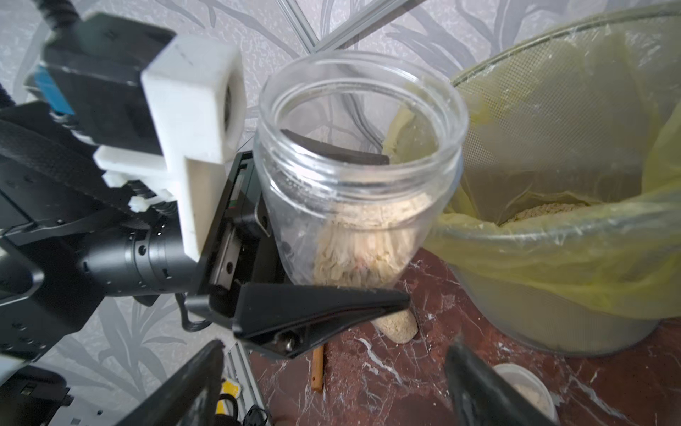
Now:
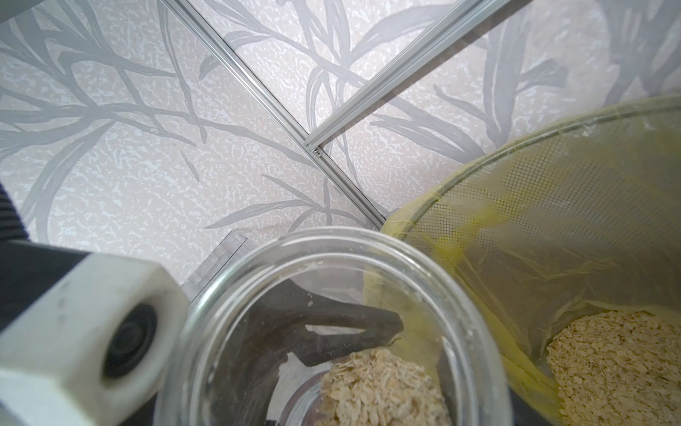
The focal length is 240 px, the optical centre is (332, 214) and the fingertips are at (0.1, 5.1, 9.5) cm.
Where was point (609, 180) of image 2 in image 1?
[572, 82]
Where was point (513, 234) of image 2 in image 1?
[494, 132]
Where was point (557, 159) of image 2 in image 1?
[542, 63]
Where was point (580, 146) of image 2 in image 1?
[561, 50]
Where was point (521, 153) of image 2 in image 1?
[518, 56]
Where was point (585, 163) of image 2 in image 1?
[560, 68]
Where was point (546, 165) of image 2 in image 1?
[532, 69]
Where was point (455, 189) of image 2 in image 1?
[460, 86]
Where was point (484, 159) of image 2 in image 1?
[488, 60]
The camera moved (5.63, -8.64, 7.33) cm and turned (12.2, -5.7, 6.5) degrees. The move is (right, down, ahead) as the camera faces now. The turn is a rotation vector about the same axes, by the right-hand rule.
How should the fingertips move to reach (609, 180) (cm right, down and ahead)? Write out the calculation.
Match in image 1: (572, 82)
Lens distortion: small, but non-square pixels can throw off triangulation
Depth by eye ~ 19.4 cm
Right of the camera ~ 22.5 cm
Down from the camera ~ -2.6 cm
From the fingertips = (right, down, depth) - fingertips = (22.5, -2.6, 19.4) - (0.1, 5.1, 9.5) = (22.4, -7.7, 9.9) cm
Is that point where the fingertips would close? no
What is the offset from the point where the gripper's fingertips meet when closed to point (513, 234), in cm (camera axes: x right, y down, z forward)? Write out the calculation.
Match in image 1: (494, 132)
Lens distortion: small, but non-square pixels can throw off triangulation
Depth by eye ~ 26.9 cm
Right of the camera = (x - centre x) * depth / focal length = (513 - 332) * 26.9 / 240 = 20.3 cm
Down from the camera = (y - centre y) * depth / focal length = (234 - 214) * 26.9 / 240 = 2.2 cm
From the fingertips = (right, down, depth) - fingertips = (20.3, 2.2, 26.9) - (0.1, 5.1, 9.5) = (20.2, -2.9, 17.4) cm
Is that point where the fingertips would close? no
